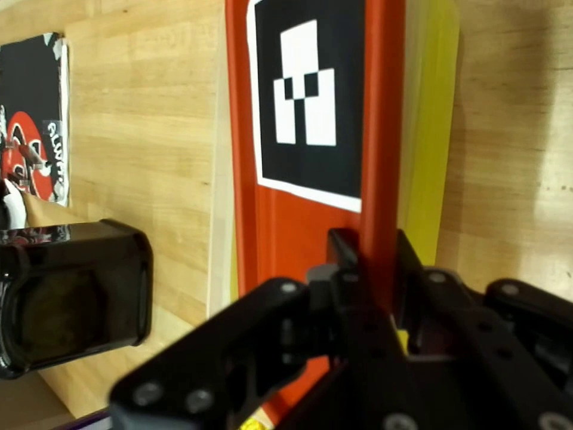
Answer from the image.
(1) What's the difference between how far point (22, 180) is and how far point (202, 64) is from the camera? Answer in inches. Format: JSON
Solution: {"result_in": 11.3}
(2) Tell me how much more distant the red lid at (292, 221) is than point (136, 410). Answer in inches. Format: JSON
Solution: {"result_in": 4.9}
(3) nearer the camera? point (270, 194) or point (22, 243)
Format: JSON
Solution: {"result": "point (270, 194)"}
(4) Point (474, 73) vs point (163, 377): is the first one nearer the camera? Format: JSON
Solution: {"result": false}
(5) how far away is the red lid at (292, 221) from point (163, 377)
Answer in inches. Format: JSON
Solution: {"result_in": 4.8}
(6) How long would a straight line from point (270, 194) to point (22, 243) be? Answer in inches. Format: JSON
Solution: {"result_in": 10.6}
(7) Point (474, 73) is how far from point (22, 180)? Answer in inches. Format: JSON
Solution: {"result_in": 25.4}
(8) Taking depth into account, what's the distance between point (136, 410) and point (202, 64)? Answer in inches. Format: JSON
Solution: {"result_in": 12.8}
